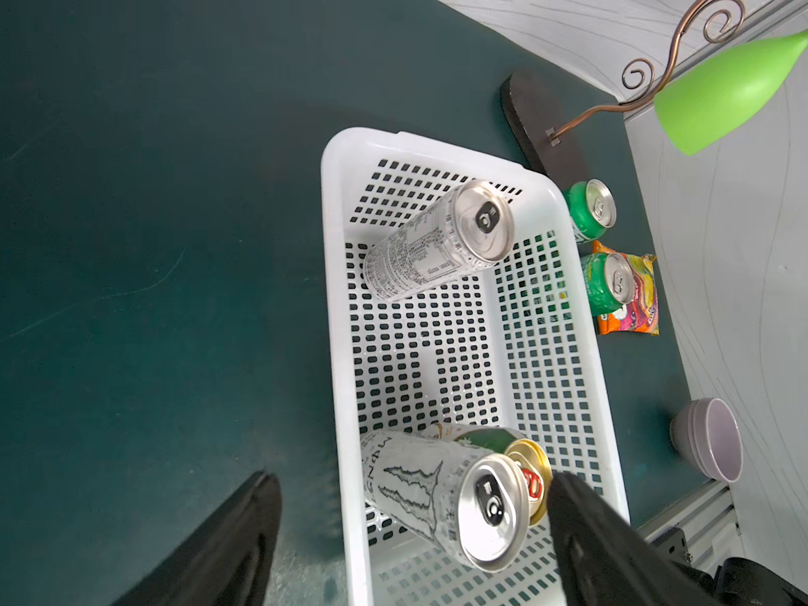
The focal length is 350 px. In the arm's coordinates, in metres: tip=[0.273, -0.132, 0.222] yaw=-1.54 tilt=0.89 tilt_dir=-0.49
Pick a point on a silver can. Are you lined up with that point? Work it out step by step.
Silver can: at (456, 238)
Spot straight below the gripper: (274, 434)
Offset right in the image ≈ 0.070 m
Offset up in the image ≈ 0.115 m
Image right, in the arm's axes = (cos(yaw), sin(yaw)) = (cos(-1.54), sin(-1.54)) = (0.031, -1.000)
Image up, in the arm's axes = (-sin(yaw), cos(yaw)) = (1.000, 0.031)
Move = offset right * image right + offset up * image up = 0.070 * (0.031, -1.000) + 0.115 * (1.000, 0.031) = (0.117, -0.066) m
New position = tip + move = (0.273, -0.132) + (0.117, -0.066) = (0.390, -0.198) m
Distance to move = sqrt(0.117^2 + (-0.066)^2) = 0.134 m
Lined up (within 0.02 m)? 0.134 >= 0.02, so no
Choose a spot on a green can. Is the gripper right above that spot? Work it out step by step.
Green can: at (610, 283)
Spot straight below the gripper: (274, 434)
Offset right in the image ≈ 0.293 m
Offset up in the image ≈ 0.133 m
Image right, in the arm's axes = (cos(yaw), sin(yaw)) = (cos(-1.54), sin(-1.54)) = (0.031, -1.000)
Image up, in the arm's axes = (-sin(yaw), cos(yaw)) = (1.000, 0.031)
Move = offset right * image right + offset up * image up = 0.293 * (0.031, -1.000) + 0.133 * (1.000, 0.031) = (0.142, -0.289) m
New position = tip + move = (0.273, -0.132) + (0.142, -0.289) = (0.415, -0.421) m
Distance to move = sqrt(0.142^2 + (-0.289)^2) = 0.322 m
Lined up (within 0.02 m)? 0.322 >= 0.02, so no
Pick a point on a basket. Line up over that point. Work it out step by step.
Basket: at (483, 351)
Spot straight below the gripper: (274, 434)
Offset right in the image ≈ 0.212 m
Offset up in the image ≈ 0.073 m
Image right, in the arm's axes = (cos(yaw), sin(yaw)) = (cos(-1.54), sin(-1.54)) = (0.031, -1.000)
Image up, in the arm's axes = (-sin(yaw), cos(yaw)) = (1.000, 0.031)
Move = offset right * image right + offset up * image up = 0.212 * (0.031, -1.000) + 0.073 * (1.000, 0.031) = (0.080, -0.210) m
New position = tip + move = (0.273, -0.132) + (0.080, -0.210) = (0.353, -0.342) m
Distance to move = sqrt(0.080^2 + (-0.210)^2) = 0.225 m
Already lined up (within 0.02 m)? 0.225 >= 0.02, so no
